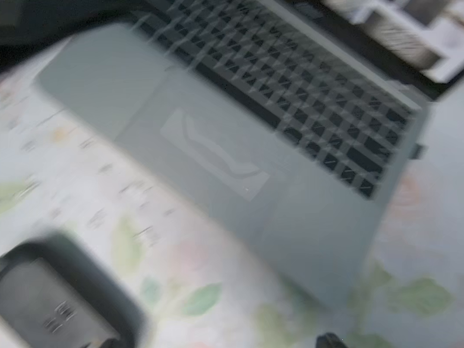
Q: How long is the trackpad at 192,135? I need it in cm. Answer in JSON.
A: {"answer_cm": 14.0}
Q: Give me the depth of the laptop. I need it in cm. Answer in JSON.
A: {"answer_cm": 27.1}
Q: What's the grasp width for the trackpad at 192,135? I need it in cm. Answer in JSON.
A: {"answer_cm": 9.2}
